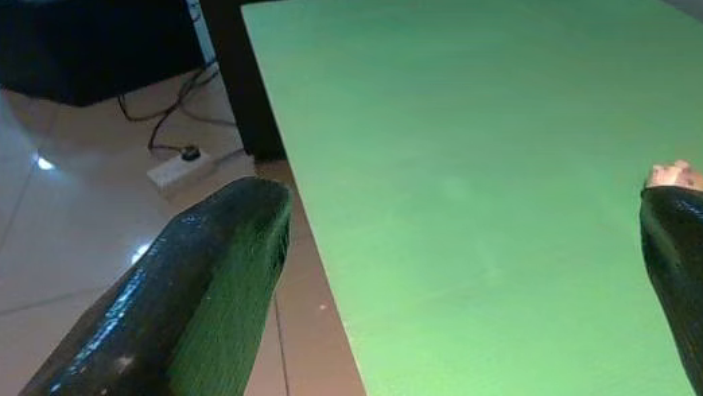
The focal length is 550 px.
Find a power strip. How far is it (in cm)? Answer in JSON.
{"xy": [193, 165], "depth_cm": 112.6}
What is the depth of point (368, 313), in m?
0.30
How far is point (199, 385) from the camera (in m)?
0.07
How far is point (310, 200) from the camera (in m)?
0.37
